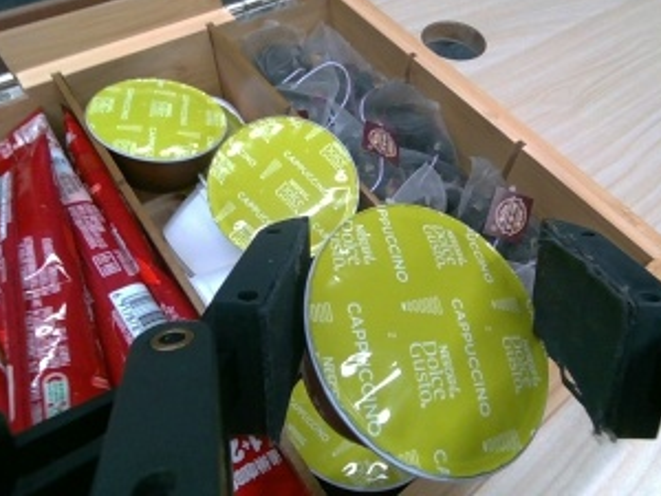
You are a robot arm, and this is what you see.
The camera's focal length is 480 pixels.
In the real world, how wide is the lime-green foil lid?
53 mm
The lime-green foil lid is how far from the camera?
88 mm
